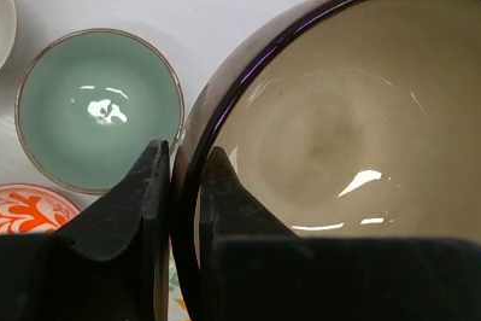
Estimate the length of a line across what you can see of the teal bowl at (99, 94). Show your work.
Actual span ≈ 11.9 cm
Edge pixels: (28, 154), (162, 55)
Apparent span = √((162 - 28)² + (154 - 55)²) = 167 px
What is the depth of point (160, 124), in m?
0.37
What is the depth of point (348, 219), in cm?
18.5
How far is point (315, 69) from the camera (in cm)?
17.0
